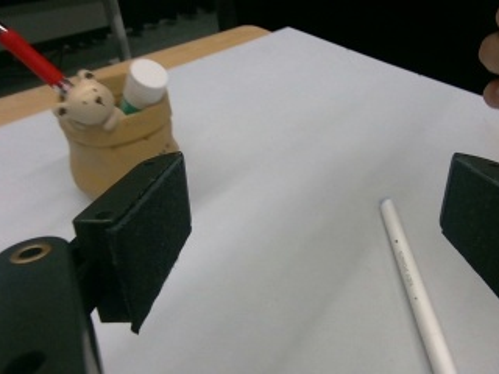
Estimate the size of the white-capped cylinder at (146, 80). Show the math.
Actual size ~ 3.3 cm
Edges: (140, 109), (151, 62)
Apparent size = sqrt((151 - 140)**2 + (109 - 62)**2) = 48 px
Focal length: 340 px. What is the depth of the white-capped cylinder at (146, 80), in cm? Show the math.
Distance = focal length * actual size / apparent size = 340 * 3.3 / 48 = 23.4 cm
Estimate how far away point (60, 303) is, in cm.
5.3
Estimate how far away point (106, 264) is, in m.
0.07
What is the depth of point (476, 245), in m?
0.09
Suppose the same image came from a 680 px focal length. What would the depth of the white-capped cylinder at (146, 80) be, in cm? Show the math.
Distance = focal length * actual size / apparent size = 680 * 3.3 / 48 = 46.8 cm
